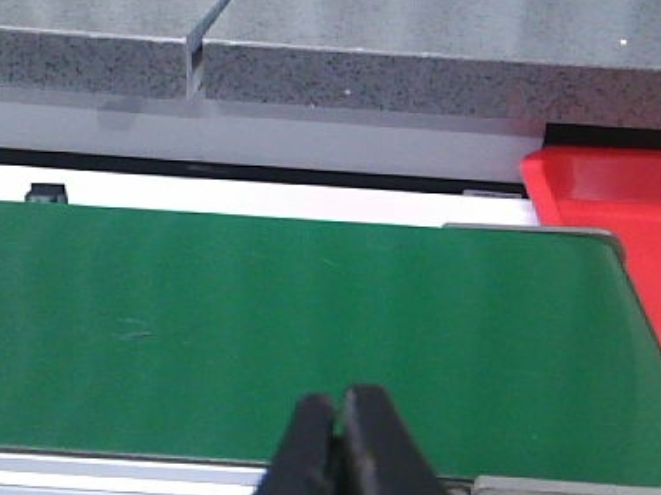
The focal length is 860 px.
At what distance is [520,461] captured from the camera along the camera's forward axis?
259 millimetres

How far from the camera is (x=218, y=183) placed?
1.834 feet

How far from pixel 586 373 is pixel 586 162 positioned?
27.0 cm

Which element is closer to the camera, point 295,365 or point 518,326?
point 295,365

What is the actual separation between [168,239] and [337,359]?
0.105m

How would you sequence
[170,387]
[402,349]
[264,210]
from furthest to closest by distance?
[264,210], [402,349], [170,387]

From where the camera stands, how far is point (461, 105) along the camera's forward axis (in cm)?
51.9

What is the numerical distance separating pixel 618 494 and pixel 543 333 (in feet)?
0.252

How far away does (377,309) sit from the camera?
325 mm

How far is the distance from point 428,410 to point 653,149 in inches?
13.11

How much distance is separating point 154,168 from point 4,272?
25.4cm

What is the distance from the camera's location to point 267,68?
516 mm

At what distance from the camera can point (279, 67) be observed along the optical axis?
0.515 m

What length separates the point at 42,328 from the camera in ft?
1.003

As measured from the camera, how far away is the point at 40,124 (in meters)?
0.572

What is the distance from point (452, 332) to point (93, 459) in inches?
5.19

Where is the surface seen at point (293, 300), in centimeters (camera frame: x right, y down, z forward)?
(-1.4, 2.0, 32.7)

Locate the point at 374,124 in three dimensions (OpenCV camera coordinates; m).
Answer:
(0.028, -0.078, 0.544)

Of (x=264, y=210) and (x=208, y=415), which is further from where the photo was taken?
(x=264, y=210)

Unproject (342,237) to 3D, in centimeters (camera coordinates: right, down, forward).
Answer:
(0.5, -0.4, 36.7)

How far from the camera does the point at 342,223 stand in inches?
14.85

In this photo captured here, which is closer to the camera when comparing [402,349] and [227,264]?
[402,349]

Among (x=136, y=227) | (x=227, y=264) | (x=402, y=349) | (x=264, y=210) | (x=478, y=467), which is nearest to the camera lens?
(x=478, y=467)
